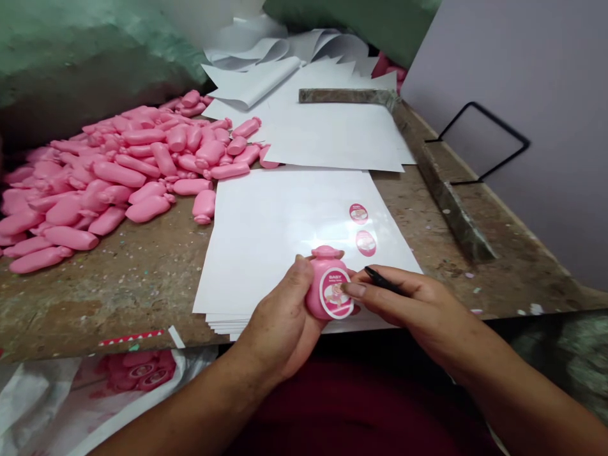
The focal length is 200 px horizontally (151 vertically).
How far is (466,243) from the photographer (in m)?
0.298

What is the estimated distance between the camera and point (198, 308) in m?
0.234

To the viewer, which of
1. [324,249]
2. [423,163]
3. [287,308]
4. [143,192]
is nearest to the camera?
[287,308]

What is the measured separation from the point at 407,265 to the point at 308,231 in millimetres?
141

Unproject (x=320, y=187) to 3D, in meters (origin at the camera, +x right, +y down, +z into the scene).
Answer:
(0.025, -0.090, 0.339)

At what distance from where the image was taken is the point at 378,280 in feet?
0.558

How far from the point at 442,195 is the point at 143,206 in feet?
1.602

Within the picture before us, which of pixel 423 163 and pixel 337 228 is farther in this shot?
pixel 423 163

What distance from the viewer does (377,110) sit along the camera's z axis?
490mm

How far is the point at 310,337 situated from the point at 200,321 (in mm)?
155

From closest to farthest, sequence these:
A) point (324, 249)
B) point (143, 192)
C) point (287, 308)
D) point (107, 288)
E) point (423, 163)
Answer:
point (287, 308), point (324, 249), point (107, 288), point (143, 192), point (423, 163)

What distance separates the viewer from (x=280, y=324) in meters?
0.145

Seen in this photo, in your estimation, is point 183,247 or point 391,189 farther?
point 391,189

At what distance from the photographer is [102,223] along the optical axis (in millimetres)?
299

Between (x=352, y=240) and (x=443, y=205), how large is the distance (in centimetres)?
16.5

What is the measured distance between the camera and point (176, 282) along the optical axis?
26.9 cm

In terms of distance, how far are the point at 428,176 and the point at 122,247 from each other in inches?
21.35

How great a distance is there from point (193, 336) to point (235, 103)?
0.662 m

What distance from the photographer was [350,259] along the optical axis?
26.9 centimetres

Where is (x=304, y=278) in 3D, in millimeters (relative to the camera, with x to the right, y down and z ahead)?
(-1, 57, 171)

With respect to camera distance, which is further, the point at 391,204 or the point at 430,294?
the point at 391,204

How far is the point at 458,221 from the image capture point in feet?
1.006

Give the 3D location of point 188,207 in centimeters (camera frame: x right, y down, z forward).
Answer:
(-21.7, -5.0, 34.5)
